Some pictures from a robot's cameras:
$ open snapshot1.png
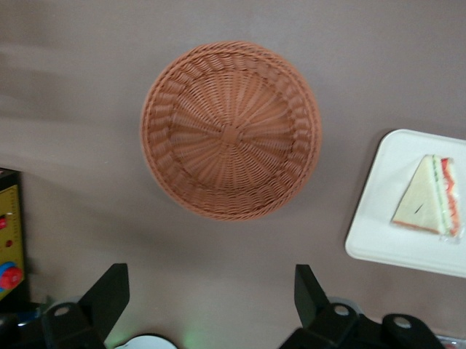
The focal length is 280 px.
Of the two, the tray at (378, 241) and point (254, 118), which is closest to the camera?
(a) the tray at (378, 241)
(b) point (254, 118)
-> b
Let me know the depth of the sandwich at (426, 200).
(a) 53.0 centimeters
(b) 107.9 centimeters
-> a
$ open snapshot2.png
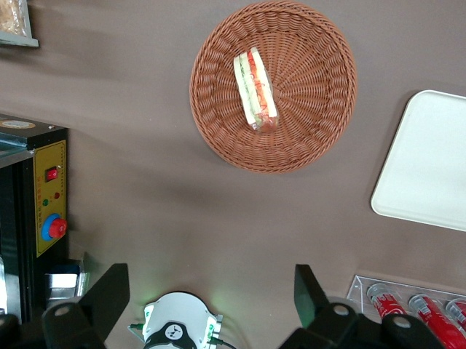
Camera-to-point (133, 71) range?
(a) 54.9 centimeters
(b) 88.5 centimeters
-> a
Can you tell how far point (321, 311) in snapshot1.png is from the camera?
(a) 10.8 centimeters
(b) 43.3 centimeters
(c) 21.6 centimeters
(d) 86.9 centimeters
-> a
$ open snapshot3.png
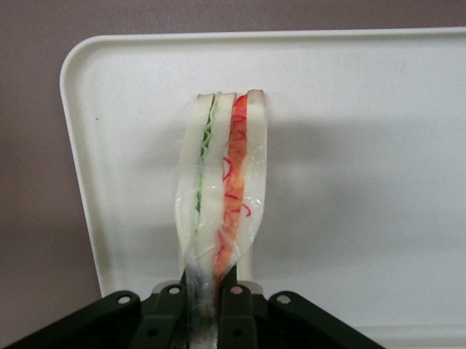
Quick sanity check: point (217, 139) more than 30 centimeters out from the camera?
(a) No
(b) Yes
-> a
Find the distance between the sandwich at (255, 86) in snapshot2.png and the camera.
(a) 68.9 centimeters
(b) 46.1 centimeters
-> b
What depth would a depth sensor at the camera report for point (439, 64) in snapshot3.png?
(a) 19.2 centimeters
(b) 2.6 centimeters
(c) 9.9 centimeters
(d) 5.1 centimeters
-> a
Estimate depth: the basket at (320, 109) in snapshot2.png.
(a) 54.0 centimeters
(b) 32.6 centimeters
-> a
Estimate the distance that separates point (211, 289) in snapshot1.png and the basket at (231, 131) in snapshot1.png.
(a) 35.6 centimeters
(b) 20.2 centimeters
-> a
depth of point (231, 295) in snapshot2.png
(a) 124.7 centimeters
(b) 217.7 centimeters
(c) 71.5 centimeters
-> c
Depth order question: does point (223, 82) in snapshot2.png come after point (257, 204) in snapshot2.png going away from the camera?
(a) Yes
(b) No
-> b
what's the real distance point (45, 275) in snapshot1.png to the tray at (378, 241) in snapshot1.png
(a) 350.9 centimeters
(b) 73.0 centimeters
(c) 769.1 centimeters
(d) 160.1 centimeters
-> b
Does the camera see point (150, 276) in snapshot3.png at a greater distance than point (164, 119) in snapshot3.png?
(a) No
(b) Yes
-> b
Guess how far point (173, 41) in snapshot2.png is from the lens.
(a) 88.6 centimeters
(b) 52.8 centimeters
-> b
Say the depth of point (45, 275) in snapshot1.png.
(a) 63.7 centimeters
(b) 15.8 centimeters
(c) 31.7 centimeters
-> a
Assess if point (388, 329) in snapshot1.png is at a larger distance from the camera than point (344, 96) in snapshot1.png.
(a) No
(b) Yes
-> a
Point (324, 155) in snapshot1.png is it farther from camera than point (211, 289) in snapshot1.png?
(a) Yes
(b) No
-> b
